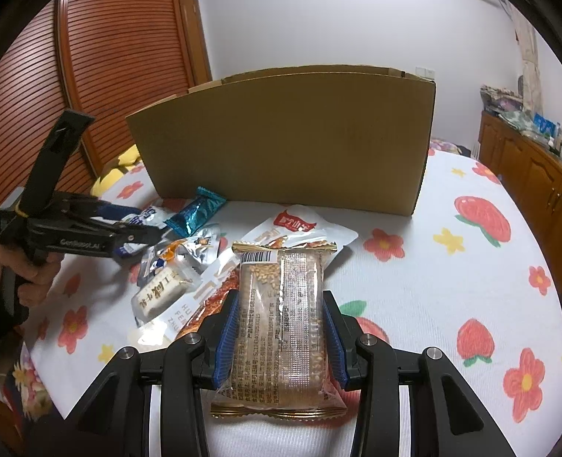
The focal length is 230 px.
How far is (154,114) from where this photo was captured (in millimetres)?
184

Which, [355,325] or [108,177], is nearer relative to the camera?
[355,325]

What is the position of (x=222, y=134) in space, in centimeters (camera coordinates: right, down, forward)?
(-5.1, -8.3, 18.5)

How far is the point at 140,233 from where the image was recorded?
0.182 meters

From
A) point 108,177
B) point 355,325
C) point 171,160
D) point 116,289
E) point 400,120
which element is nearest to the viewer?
point 355,325

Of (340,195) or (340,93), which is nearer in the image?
(340,93)

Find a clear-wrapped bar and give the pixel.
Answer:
(281, 317)

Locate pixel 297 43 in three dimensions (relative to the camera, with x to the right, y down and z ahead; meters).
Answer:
(0.142, -1.562, 1.452)

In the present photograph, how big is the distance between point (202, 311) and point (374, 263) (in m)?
0.122

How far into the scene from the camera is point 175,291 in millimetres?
140

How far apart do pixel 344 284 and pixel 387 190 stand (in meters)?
0.091

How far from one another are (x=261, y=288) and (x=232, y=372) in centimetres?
4.3

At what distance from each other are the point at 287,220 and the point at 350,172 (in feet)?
0.215

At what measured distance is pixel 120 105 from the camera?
666 mm

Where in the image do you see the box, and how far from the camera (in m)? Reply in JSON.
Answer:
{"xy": [285, 139], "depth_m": 0.174}

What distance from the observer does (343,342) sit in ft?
0.238

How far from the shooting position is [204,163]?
214mm

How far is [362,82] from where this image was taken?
0.124m

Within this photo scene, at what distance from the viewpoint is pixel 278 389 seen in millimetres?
76
